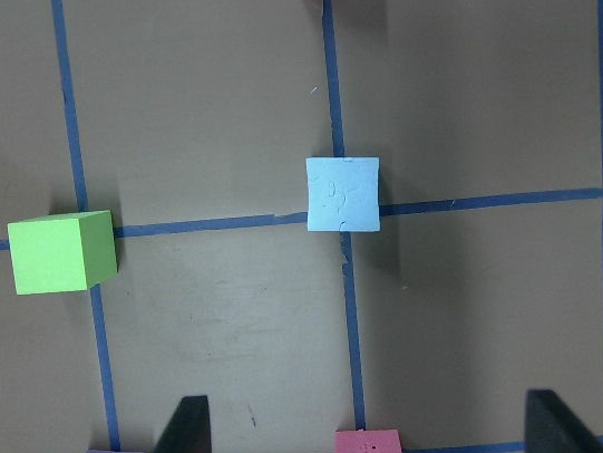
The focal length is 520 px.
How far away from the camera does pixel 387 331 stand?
48.6 centimetres

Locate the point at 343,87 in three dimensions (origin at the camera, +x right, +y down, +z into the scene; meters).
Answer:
(0.038, -0.124, 0.460)

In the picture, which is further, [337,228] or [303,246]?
[303,246]

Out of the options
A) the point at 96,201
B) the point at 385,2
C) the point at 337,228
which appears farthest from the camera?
the point at 96,201

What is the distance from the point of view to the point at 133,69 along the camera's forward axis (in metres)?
0.47

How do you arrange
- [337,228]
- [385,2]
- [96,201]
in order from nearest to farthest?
[337,228]
[385,2]
[96,201]

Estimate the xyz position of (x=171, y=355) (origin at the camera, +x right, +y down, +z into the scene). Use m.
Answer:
(-0.124, 0.123, 0.502)

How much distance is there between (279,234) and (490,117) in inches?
8.61

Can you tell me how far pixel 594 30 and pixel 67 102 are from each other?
1.559 ft

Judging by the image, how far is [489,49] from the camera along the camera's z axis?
17.63 inches

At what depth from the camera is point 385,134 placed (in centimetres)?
46.3

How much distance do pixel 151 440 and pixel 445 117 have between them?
41.6 centimetres

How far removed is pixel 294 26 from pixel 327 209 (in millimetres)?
171

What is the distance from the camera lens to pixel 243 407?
0.50 metres

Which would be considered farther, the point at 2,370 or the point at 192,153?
the point at 2,370

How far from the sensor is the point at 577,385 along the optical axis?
480mm

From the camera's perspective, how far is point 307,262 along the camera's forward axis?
1.583 ft

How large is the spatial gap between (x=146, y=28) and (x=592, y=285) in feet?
1.53

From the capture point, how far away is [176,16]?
1.518 ft

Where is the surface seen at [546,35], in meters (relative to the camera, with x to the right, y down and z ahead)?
(0.215, -0.168, 0.443)

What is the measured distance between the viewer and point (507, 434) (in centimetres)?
49.0

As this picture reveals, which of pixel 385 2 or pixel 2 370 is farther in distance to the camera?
pixel 2 370

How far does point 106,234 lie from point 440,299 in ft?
1.02
